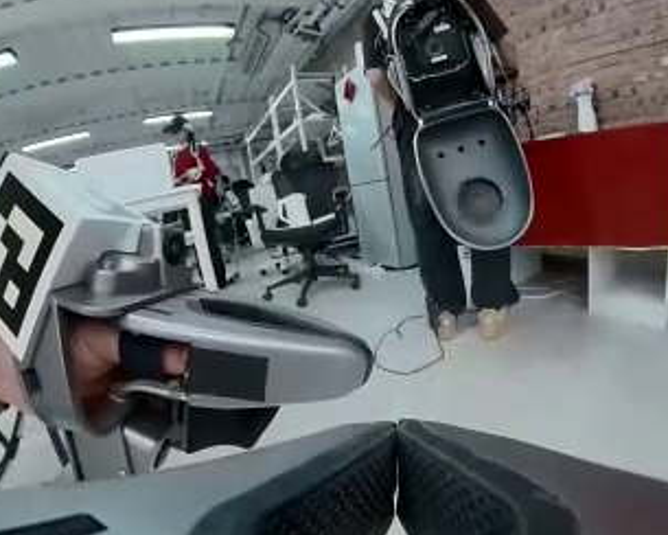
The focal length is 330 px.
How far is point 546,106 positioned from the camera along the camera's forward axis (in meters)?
1.492

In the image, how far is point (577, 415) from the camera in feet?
2.111

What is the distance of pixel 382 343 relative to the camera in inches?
52.64

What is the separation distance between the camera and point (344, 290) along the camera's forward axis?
217.6cm

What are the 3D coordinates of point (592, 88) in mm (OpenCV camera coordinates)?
(1232, -891, 1183)

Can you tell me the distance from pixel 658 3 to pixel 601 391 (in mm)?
1689

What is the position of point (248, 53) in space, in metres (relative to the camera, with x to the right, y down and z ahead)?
(-1.175, -2.671, 3.801)

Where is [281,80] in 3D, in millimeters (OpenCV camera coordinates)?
(-897, -2868, 4773)

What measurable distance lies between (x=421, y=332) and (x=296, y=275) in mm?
1165

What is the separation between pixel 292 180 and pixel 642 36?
233.8 centimetres

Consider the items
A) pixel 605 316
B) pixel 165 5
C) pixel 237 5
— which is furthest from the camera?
pixel 237 5

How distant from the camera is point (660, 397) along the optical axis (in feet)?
1.852

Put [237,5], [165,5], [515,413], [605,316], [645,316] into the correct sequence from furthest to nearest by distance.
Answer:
[237,5] > [165,5] > [605,316] > [645,316] > [515,413]

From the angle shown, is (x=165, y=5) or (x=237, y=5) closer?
(x=165, y=5)

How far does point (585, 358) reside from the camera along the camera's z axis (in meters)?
0.841

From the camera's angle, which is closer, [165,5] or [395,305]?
[395,305]

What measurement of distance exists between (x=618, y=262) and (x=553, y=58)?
46.18 inches

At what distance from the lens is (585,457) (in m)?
0.523

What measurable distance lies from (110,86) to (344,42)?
3.474m

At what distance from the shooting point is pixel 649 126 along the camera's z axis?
0.686 metres

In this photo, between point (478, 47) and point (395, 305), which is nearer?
point (478, 47)

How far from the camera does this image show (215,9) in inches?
118.75

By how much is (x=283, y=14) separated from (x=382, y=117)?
239.9 centimetres
